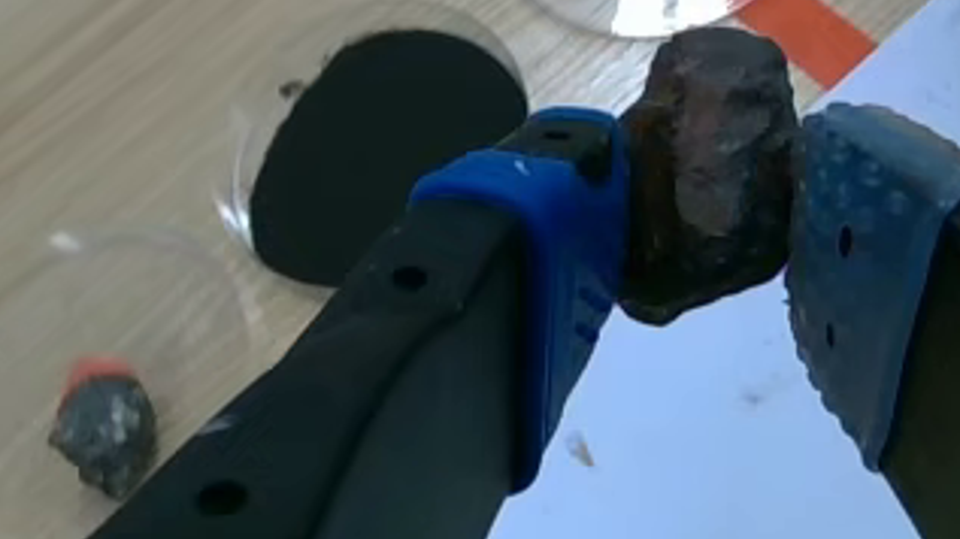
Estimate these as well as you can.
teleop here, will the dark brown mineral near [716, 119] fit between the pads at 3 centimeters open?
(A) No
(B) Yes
(B) Yes
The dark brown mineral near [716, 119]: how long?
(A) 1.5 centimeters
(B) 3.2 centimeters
(B) 3.2 centimeters
